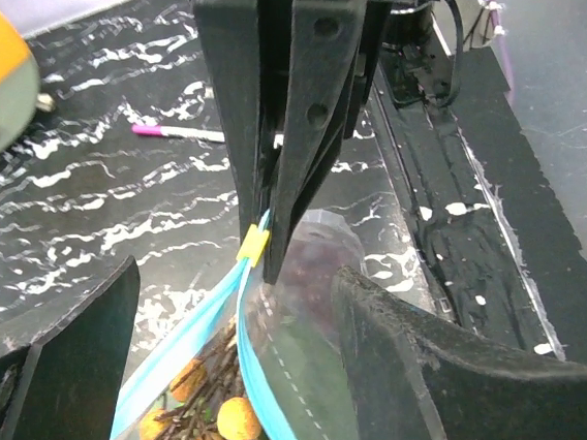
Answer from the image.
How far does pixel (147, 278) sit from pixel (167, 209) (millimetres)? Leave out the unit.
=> 83
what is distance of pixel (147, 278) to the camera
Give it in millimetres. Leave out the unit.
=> 472
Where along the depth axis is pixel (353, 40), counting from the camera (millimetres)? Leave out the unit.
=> 144
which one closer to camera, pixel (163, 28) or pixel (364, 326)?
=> pixel (364, 326)
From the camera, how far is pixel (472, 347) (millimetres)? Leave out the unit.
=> 86
